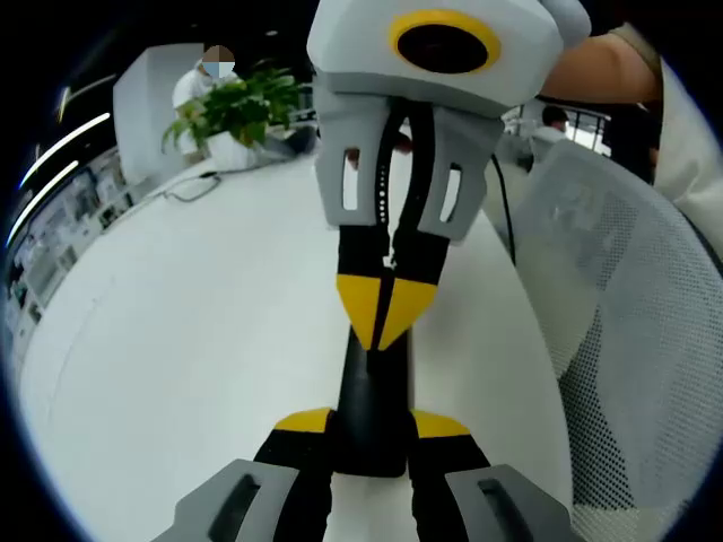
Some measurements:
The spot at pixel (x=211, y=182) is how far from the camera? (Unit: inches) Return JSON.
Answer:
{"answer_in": 19.4}
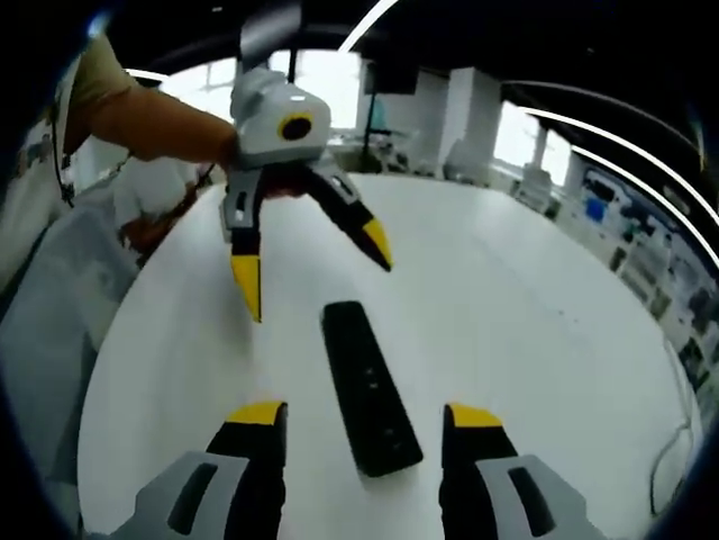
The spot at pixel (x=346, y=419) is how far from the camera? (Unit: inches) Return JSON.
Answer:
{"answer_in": 5.6}
